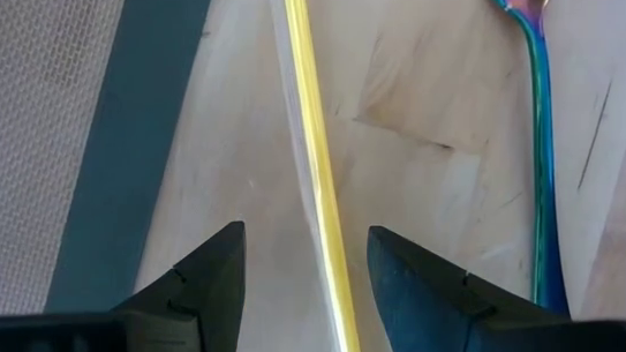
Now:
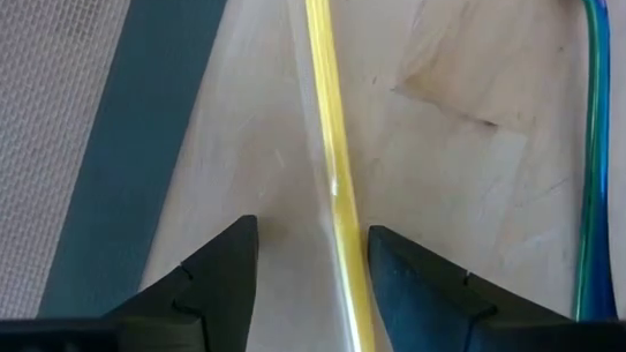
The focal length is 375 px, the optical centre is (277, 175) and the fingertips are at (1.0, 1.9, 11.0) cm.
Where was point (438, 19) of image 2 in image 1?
[394, 53]
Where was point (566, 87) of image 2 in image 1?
[515, 109]
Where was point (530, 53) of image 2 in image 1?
[480, 80]
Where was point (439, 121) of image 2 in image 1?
[399, 146]
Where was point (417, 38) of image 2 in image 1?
[376, 71]
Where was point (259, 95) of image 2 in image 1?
[233, 127]
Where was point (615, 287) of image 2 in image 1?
[567, 293]
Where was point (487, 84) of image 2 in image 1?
[441, 111]
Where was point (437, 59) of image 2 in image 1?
[394, 90]
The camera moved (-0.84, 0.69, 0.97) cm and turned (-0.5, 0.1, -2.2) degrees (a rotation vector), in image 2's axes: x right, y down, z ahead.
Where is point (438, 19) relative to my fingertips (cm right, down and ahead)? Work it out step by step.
In image 1: (394, 53)
Lens distortion: small
Without the rotation = (394, 53) rotated by (0.5, -0.1, 2.2) degrees = (398, 54)
Parallax in x = 398 - 438 = -40 px
Pixels from centre = 398 - 277 = 121 px
Depth = (focal length × move right - pixels from centre × move ahead) / parallax = (375 × (-0.84) - 121 × 0.97) / (-40) = (-315 - 117.37) / (-40) = -432.37 / (-40) = 10.8 cm
Right of the camera = (x - centre x) × depth / focal length = (438 - 277) × 10.8 / 375 = 4.6 cm
Down from the camera = (y - centre y) × depth / focal length = (19 - 175) × 10.8 / 375 = -4.5 cm
From the fingertips = (right, down, depth) - fingertips = (4.6, -4.5, 10.8) - (1.0, 1.9, 11.0) = (3.6, -6.4, -0.2) cm
Between the fingers? no
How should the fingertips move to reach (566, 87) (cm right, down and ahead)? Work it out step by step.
In image 1: (515, 109)
Lens distortion: small
Without the rotation = (515, 109) rotated by (0.5, -0.1, 2.2) degrees = (517, 115)
Parallax in x = 517 - 566 = -49 px
Pixels from centre = 517 - 277 = 240 px
Depth = (focal length × move right - pixels from centre × move ahead) / parallax = (375 × (-0.84) - 240 × 0.97) / (-49) = (-315 - 232.8) / (-49) = -547.8 / (-49) = 11.2 cm
Right of the camera ≈ 8.8 cm
Down from the camera ≈ -2.7 cm
From the fingertips = (right, down, depth) - fingertips = (8.8, -2.7, 11.2) - (1.0, 1.9, 11.0) = (7.8, -4.6, 0.2) cm
Between the fingers? no
